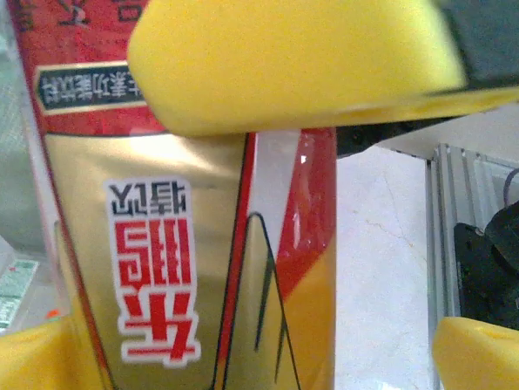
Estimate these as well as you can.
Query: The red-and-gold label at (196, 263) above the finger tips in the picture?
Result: yes
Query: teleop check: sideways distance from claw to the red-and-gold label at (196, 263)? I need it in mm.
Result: left 13 mm
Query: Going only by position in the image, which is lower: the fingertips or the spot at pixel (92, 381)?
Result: the spot at pixel (92, 381)
